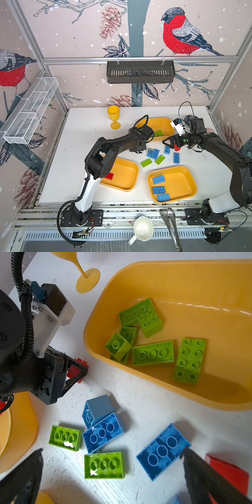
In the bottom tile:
Expressed in the hand's own frame, the displacement to the green tray at pixel x=239, y=339 is 6.9 inches to the right, 1.6 inches up and 5.2 inches forward.
